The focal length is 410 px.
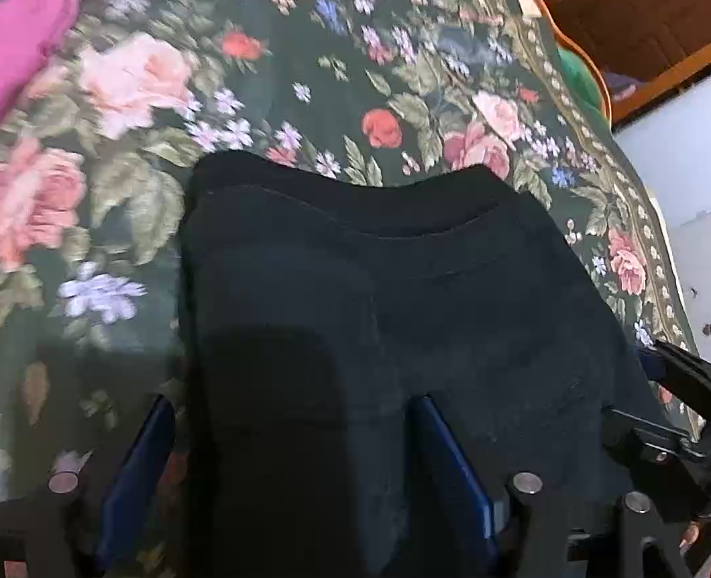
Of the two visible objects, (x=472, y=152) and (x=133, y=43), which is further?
(x=472, y=152)

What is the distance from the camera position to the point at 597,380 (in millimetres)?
158

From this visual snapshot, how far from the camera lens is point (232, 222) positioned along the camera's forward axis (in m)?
0.123

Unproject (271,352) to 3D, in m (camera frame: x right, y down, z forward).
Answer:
(-0.022, 0.016, 0.105)

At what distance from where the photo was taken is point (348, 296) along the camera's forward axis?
124 millimetres

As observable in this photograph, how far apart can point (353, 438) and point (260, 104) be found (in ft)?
0.496

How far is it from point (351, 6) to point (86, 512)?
278 millimetres

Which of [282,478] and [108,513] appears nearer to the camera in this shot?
[108,513]

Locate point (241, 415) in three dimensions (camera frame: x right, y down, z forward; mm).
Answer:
(-28, 32, 97)

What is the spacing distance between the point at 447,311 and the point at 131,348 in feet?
0.363

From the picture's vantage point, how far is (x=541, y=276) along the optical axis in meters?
0.179

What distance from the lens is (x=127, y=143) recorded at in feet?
0.460

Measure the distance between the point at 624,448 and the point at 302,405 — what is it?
14.6 centimetres

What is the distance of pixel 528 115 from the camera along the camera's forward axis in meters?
0.303

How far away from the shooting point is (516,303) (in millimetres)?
165

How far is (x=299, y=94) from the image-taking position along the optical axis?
188mm

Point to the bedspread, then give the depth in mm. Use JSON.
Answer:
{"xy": [39, 277], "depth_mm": 114}
